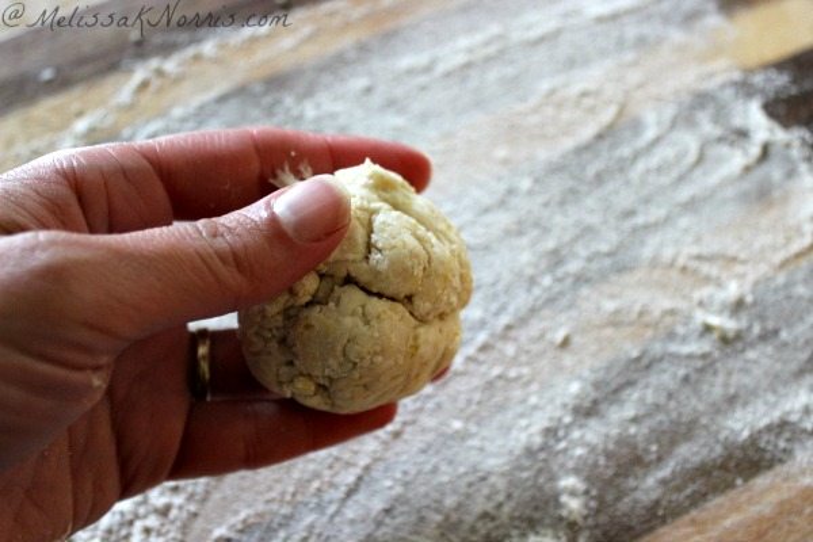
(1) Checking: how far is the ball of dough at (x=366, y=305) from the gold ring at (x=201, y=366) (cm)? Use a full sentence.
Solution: Between the ball of dough at (x=366, y=305) and the gold ring at (x=201, y=366), the distance is 5.5 cm.
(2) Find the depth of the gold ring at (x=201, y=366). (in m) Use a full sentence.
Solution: The distance from the camera to the gold ring at (x=201, y=366) is 0.292 m.
